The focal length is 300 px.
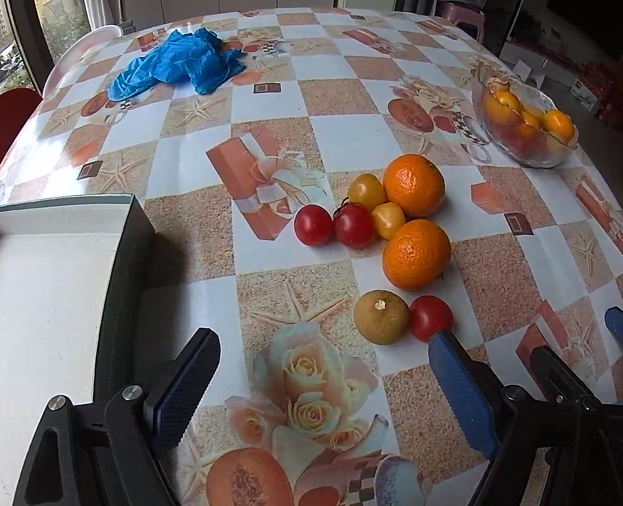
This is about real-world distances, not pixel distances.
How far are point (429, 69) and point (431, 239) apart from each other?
28.8 centimetres

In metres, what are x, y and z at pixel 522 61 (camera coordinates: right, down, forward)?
(1.607, -1.489, 1.480)

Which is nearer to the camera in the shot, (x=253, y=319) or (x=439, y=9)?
(x=253, y=319)

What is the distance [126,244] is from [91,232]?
65 millimetres

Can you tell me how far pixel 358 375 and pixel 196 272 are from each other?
0.101 metres

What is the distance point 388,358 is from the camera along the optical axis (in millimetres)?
137

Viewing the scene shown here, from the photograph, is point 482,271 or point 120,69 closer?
point 482,271

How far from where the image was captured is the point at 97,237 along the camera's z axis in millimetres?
159

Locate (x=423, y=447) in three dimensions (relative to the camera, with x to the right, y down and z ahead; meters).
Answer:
(0.054, 0.095, 0.114)

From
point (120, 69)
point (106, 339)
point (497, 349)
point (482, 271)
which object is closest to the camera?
point (106, 339)

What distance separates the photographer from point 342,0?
1.032 m

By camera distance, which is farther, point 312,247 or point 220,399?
point 312,247

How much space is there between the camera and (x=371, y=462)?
112 millimetres

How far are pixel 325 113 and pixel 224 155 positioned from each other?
0.092m

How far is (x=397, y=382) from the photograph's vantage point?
13.1 centimetres

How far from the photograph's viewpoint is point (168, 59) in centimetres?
23.2

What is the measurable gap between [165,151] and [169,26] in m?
0.374

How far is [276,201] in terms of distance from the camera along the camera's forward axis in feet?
0.586

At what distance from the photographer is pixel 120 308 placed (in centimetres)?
12.0

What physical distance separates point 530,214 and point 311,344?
198mm

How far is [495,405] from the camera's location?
2.42 inches

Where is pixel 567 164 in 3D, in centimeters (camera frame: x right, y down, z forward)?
(28.7, -10.0, 22.9)

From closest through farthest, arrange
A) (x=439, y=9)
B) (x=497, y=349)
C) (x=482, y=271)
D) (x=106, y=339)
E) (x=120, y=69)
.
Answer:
1. (x=106, y=339)
2. (x=497, y=349)
3. (x=482, y=271)
4. (x=120, y=69)
5. (x=439, y=9)
